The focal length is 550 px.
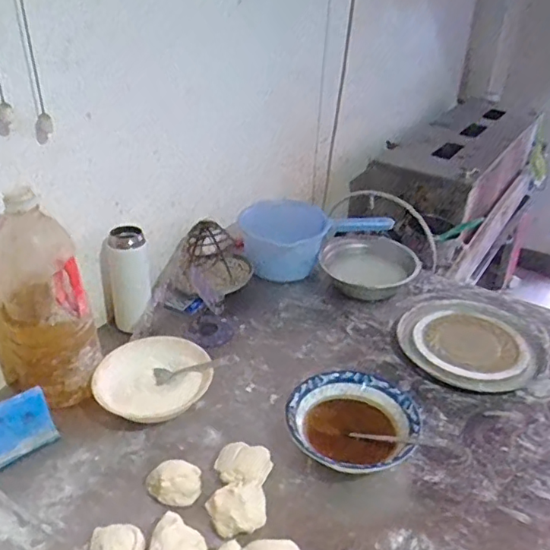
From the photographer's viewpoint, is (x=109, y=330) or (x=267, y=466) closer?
(x=267, y=466)

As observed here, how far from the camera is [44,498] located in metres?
0.682

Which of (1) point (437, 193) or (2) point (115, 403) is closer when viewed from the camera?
(2) point (115, 403)

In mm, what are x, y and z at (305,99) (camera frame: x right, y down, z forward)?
(73, -428, 1330)

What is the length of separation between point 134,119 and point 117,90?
6.4cm

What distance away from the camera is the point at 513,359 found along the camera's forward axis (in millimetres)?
938

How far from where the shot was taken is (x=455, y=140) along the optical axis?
1.895 m

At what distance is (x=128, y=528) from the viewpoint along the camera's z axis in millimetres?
619

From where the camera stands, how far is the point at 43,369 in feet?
2.534

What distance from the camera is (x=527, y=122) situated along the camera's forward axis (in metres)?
2.437

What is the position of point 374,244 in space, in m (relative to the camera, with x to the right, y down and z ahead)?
(0.216, -0.065, 1.184)

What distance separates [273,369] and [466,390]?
0.308 metres

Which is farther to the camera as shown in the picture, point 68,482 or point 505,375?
point 505,375

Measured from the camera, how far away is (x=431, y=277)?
1151mm

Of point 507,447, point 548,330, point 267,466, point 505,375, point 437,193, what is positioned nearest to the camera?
point 267,466

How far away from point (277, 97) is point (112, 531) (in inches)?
41.38

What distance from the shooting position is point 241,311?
1017mm

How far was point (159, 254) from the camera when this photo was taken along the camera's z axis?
1064 millimetres

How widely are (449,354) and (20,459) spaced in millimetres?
699

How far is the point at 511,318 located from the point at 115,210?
76.1 cm

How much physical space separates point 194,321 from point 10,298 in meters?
0.344

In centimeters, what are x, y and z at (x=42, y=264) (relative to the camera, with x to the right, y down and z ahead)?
(-29.7, -1.3, 69.7)

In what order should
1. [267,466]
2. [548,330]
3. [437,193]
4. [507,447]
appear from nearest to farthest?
[267,466], [507,447], [548,330], [437,193]
